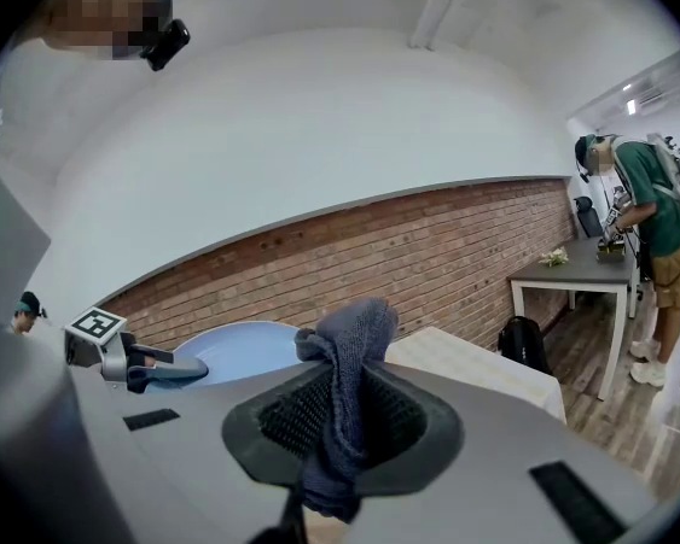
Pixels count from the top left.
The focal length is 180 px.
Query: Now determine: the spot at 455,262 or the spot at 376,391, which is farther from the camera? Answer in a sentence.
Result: Between the spot at 455,262 and the spot at 376,391, the greater distance from the camera belongs to the spot at 455,262.
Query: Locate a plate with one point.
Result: 236,351
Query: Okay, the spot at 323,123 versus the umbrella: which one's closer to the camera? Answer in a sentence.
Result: No umbrella in view, so I can't say.
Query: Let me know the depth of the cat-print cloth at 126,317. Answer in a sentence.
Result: I can't see the cat-print cloth here.
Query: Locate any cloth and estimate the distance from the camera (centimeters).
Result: 347,385, 9.4 centimeters
